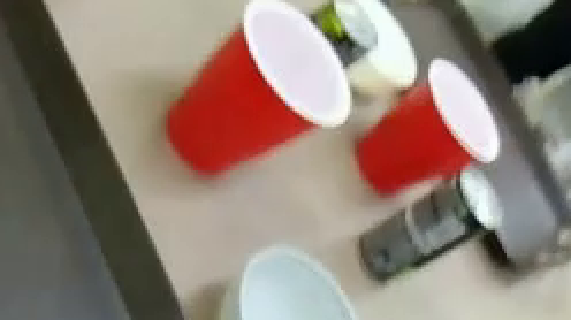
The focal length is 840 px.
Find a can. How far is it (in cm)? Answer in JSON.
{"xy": [459, 210], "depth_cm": 64.4}
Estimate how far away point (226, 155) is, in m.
0.589
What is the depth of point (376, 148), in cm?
76.7
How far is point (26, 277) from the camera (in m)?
0.479
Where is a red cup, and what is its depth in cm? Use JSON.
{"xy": [270, 88], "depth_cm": 52.3}
